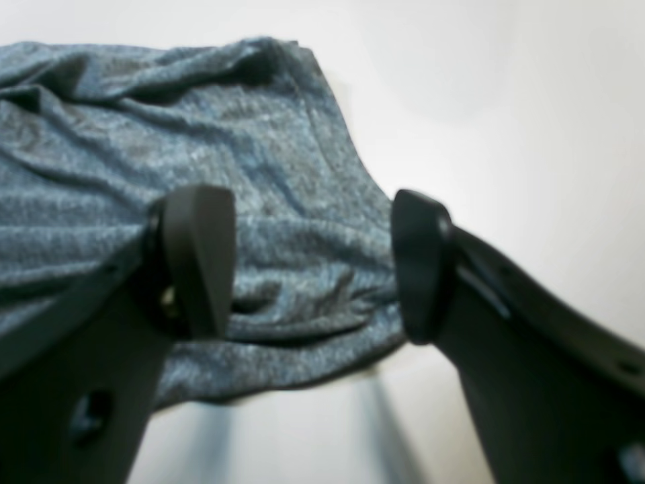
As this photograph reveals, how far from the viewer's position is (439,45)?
22.6cm

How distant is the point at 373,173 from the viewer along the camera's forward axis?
0.184 meters

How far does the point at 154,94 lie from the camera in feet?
0.593

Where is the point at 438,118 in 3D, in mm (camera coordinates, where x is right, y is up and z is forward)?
(61, 66, 198)

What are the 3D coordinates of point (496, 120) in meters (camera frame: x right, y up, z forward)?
(0.090, 0.063, 0.192)

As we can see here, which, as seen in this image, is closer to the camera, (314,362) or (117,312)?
(117,312)

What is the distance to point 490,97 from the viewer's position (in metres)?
0.201

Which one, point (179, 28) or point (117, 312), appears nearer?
point (117, 312)

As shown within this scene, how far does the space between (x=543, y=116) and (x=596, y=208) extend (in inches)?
2.23

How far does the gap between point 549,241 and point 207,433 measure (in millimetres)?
158

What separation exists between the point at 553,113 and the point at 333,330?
0.159m

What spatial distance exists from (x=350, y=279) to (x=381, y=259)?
0.046 ft

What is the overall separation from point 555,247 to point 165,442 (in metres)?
0.174

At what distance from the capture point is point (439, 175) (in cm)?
18.0

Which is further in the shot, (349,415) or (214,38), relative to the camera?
(214,38)

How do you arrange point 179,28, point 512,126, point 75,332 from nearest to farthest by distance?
1. point 75,332
2. point 512,126
3. point 179,28

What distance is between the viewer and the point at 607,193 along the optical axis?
0.166m

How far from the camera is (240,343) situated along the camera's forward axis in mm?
144

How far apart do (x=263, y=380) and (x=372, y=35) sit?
0.216m

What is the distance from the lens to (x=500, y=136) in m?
0.188

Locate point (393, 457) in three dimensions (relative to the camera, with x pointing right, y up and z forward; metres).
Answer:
(0.024, -0.074, 0.126)

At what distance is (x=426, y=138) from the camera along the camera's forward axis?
192 mm

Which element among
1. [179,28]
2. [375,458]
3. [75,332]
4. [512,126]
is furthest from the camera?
[179,28]
